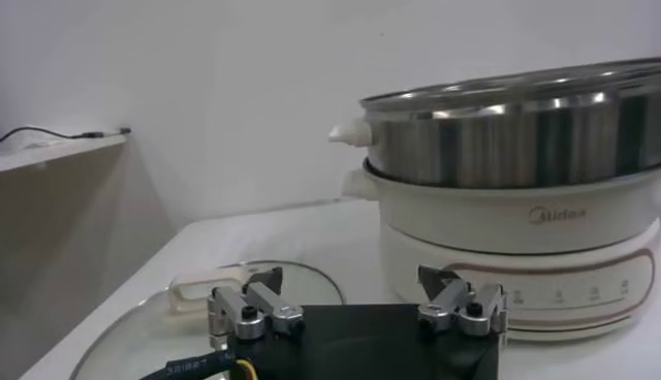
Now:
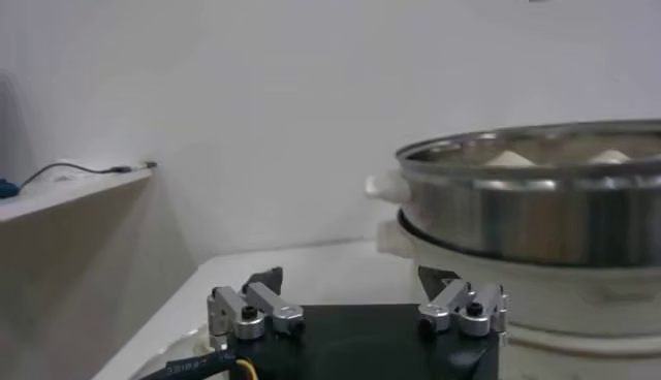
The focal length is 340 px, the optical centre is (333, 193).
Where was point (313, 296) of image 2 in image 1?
[290, 255]
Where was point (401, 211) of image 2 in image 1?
[366, 159]
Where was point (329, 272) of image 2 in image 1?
[307, 230]
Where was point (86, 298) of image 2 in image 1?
[67, 268]
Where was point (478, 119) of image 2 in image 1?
[453, 76]
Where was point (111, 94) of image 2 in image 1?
[76, 55]
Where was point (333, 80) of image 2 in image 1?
[306, 37]
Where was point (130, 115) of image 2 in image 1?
[99, 77]
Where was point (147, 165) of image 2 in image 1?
[120, 131]
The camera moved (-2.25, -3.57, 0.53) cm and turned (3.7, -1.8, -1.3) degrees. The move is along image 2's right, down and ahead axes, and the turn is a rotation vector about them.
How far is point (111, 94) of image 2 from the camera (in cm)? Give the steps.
In image 1: (76, 55)
Lens distortion: small
Corrected for the turn = (76, 55) rotated by (-3.7, 1.8, 1.3) degrees = (101, 77)
Parallax in y = 77 - 94 = -17 px
Pixels from centre = 77 - 193 = -116 px
Depth = (focal length * move down - pixels from centre * move ahead) / parallax = (340 * (-3.57) - (-116) * 0.53) / (-17) = (-1213.8 - (-61.48)) / (-17) = -1152.32 / (-17) = 67.8 cm
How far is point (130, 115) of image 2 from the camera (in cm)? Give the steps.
In image 1: (99, 77)
Lens distortion: small
Corrected for the turn = (99, 77) rotated by (-3.7, 1.8, 1.3) degrees = (121, 98)
Parallax in y = 98 - 115 = -17 px
Pixels from centre = 98 - 193 = -95 px
Depth = (focal length * move down - pixels from centre * move ahead) / parallax = (340 * (-3.57) - (-95) * 0.53) / (-17) = (-1213.8 - (-50.35)) / (-17) = -1163.45 / (-17) = 68.4 cm
